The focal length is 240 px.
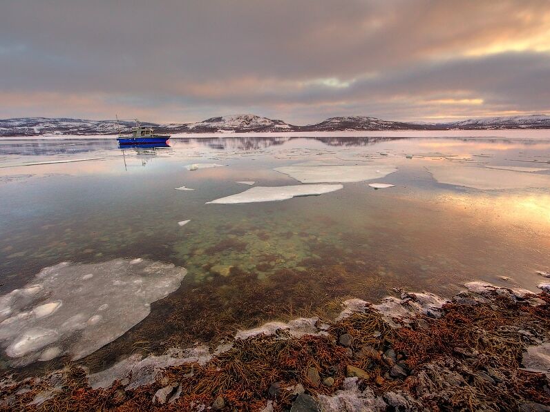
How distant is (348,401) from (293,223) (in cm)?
472

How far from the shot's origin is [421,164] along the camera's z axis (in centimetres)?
1783

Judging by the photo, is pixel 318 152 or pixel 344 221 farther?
pixel 318 152

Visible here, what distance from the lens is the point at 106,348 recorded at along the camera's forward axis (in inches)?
114

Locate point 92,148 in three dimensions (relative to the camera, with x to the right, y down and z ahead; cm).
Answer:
(-2961, -941, 3785)

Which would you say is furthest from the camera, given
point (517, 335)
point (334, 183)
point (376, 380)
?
point (334, 183)

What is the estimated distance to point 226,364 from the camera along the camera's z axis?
267 cm

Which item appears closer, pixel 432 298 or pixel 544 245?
pixel 432 298

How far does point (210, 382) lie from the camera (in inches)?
96.4

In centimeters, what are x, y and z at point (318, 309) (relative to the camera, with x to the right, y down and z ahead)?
(65, 155, 362)

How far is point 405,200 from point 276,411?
8.53m

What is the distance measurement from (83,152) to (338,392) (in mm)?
36888

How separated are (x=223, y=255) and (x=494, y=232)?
6.58m

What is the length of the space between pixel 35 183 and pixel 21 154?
896 inches

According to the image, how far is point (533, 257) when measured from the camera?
5030 millimetres

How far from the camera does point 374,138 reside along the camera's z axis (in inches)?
2621

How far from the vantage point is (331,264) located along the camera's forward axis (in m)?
4.82

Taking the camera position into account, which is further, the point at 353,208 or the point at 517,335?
the point at 353,208

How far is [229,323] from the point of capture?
3320 millimetres

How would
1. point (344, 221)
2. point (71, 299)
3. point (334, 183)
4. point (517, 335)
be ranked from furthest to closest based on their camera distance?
1. point (334, 183)
2. point (344, 221)
3. point (71, 299)
4. point (517, 335)

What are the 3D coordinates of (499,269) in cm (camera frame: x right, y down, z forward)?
(415, 118, 462)

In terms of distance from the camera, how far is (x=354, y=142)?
48.3 m

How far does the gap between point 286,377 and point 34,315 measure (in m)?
3.66
